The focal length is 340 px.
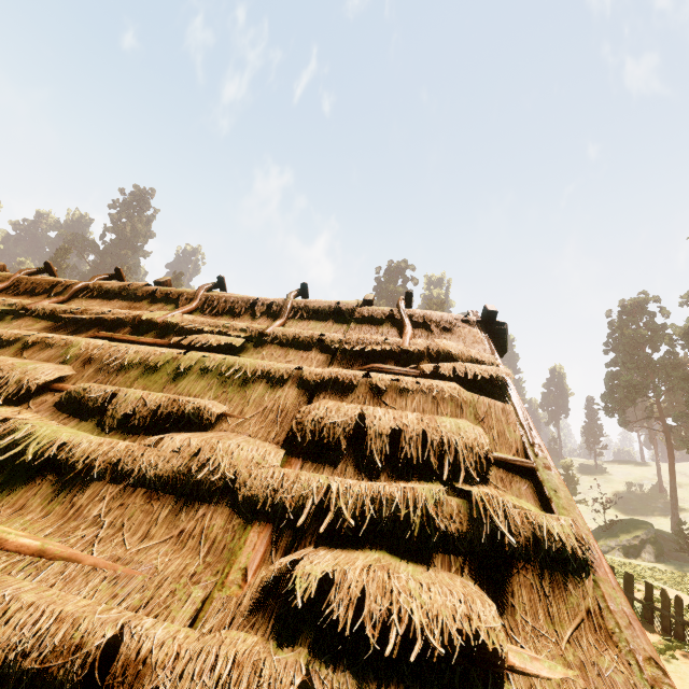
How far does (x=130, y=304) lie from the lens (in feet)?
20.1

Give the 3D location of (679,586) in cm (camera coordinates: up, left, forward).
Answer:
(-1507, -2091, 2148)

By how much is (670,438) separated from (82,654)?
178 ft

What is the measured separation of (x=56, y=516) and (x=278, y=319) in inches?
136

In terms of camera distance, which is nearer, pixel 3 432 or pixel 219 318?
pixel 3 432

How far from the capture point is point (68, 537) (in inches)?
83.3

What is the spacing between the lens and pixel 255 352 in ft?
15.1

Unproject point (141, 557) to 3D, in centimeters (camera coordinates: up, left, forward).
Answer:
(-126, 120, 204)

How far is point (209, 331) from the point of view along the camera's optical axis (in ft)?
16.3

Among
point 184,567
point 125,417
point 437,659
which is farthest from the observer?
point 125,417

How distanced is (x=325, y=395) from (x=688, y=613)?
674 inches

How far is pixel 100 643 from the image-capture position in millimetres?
1508

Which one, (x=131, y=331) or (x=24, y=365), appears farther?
(x=131, y=331)

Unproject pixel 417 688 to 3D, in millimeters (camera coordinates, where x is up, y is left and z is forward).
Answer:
(-1420, -300, 1422)

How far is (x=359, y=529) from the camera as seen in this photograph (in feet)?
7.33

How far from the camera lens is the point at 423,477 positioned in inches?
107

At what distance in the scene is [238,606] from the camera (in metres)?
1.77

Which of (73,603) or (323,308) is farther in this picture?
(323,308)

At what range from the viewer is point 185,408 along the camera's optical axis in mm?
3143

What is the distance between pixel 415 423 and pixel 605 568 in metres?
1.49

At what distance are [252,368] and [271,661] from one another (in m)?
2.73

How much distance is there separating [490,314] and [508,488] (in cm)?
356

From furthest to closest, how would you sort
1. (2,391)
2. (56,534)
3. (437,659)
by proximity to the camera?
1. (2,391)
2. (56,534)
3. (437,659)
